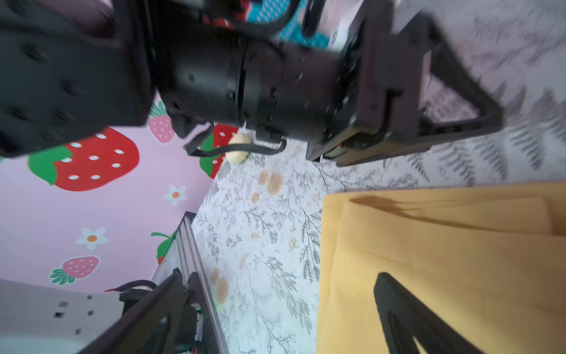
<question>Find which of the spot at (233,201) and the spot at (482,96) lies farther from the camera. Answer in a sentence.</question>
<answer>The spot at (233,201) is farther.</answer>
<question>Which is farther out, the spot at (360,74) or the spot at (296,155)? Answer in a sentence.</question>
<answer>The spot at (296,155) sits farther back.</answer>
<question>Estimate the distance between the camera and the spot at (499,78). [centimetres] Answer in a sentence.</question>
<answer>That's 17.2 cm.</answer>
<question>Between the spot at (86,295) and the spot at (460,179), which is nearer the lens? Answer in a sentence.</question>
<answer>The spot at (460,179) is nearer.</answer>
